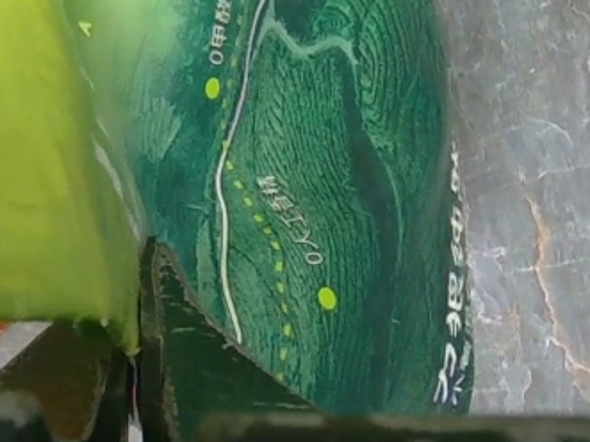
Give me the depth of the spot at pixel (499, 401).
About 389 millimeters
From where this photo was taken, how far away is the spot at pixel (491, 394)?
About 389 millimeters
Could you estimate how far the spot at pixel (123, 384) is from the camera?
About 84 millimeters
